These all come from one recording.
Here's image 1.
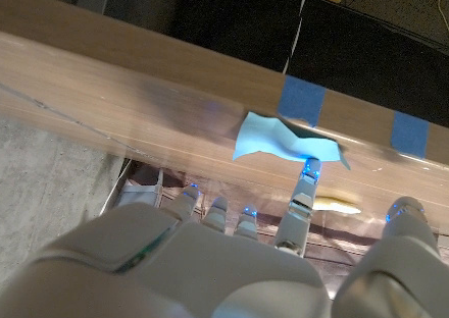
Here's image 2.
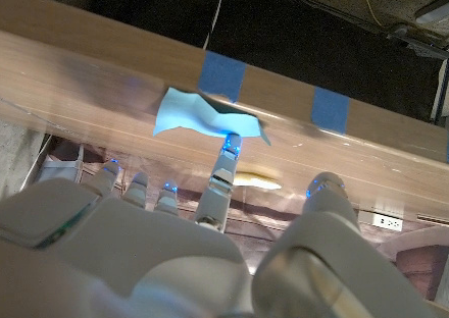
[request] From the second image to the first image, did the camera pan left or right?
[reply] left
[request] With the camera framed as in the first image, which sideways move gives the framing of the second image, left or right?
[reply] right
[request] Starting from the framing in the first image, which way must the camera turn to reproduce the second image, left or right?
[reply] right
